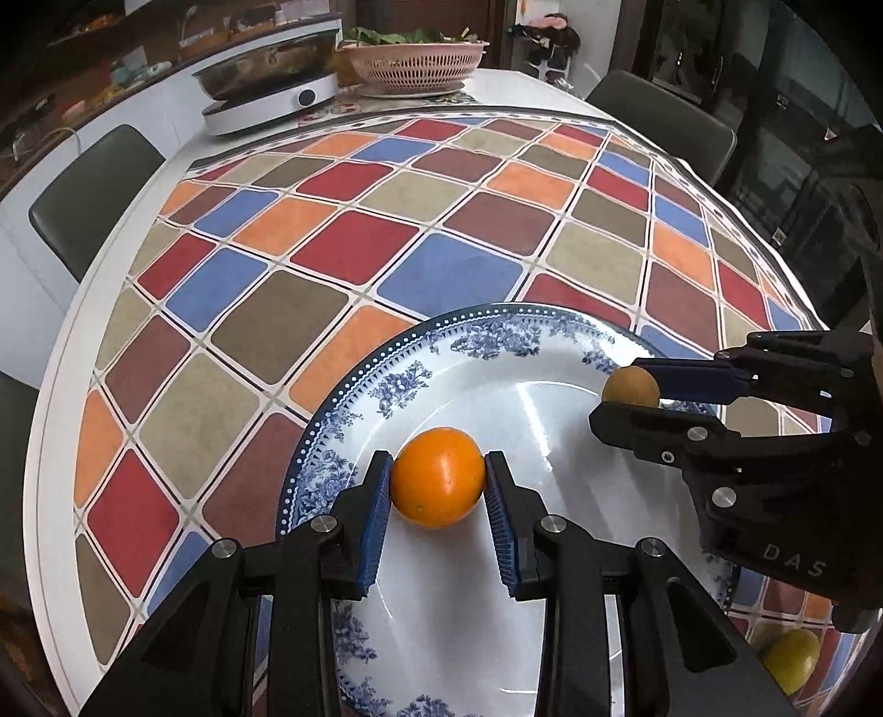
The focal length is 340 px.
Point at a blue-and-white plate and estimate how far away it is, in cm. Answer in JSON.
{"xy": [496, 336], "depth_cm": 16.1}
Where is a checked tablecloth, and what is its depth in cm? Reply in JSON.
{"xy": [352, 242], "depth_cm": 21.3}
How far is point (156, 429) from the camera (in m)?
0.143
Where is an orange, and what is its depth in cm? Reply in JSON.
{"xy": [437, 477], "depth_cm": 10.2}
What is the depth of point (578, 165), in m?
0.295
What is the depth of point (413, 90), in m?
0.397
